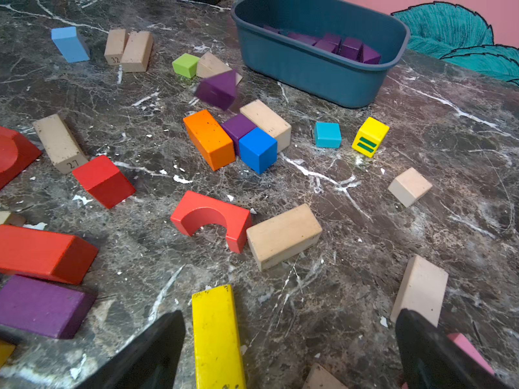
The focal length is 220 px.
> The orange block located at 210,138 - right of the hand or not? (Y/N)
N
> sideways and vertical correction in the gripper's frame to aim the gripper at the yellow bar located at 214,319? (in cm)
left: 5.4 cm / down: 5.7 cm
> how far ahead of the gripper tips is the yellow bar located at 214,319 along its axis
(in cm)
approximately 4.4 cm
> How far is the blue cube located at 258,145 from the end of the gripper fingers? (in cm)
approximately 17.5 cm
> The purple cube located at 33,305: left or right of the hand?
left
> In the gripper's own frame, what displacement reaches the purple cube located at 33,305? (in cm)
left: 18.2 cm / down: 4.4 cm / forward: 4.4 cm
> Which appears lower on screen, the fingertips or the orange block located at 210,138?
the fingertips
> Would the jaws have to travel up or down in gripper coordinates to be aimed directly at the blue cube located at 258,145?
up
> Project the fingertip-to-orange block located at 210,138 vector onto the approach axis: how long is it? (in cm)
approximately 17.1 cm
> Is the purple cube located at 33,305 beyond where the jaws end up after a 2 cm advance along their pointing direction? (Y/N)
Y
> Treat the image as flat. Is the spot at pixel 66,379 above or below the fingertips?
below
